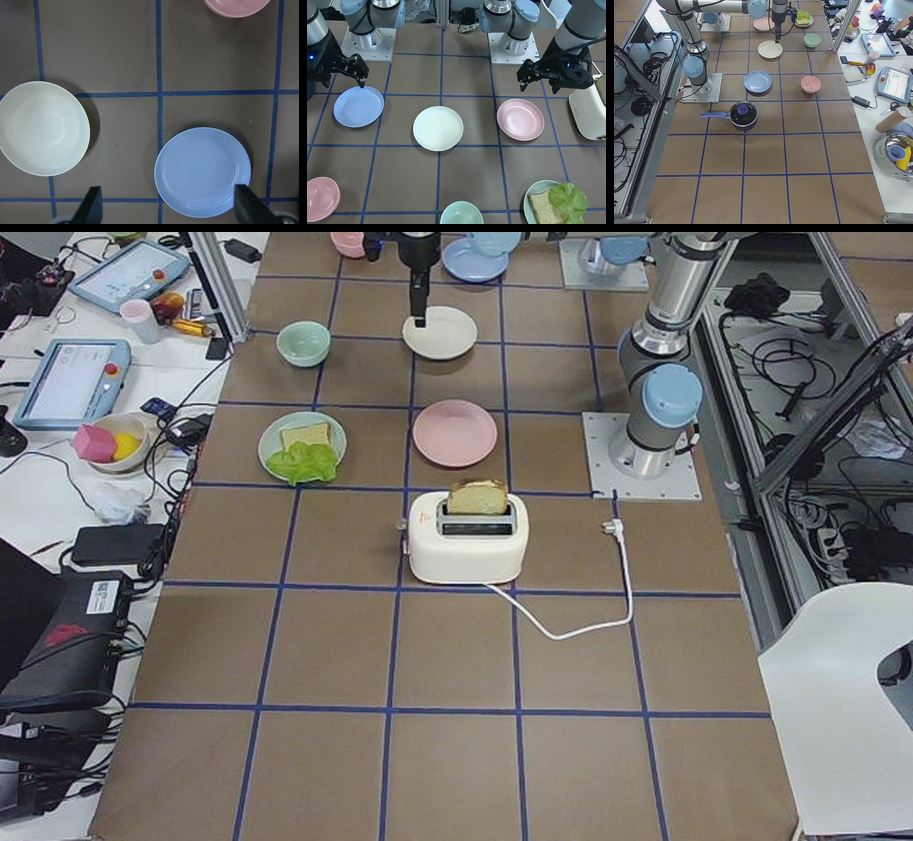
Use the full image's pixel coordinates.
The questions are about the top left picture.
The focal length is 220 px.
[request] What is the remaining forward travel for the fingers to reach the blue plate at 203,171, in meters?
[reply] About 0.306 m.
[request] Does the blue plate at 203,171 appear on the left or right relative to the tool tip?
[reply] Looks like right.
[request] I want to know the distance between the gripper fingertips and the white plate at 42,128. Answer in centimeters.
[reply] I estimate 39.4 cm.
